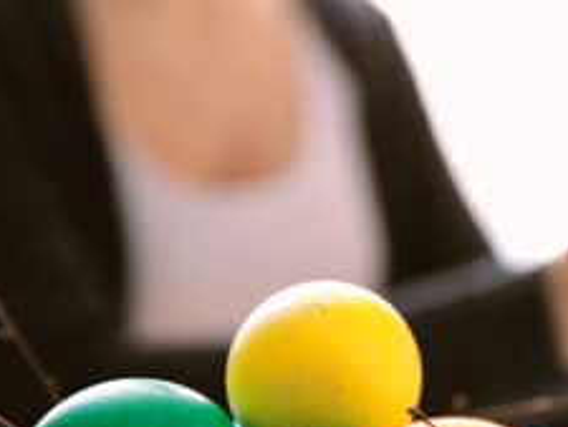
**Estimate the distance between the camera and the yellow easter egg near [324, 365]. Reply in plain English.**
Estimated at 544 millimetres.

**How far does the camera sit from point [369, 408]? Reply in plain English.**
Approximately 547 millimetres.

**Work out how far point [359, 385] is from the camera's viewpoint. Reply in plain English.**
Approximately 546 millimetres.

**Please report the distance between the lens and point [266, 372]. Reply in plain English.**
Depth: 548 millimetres.

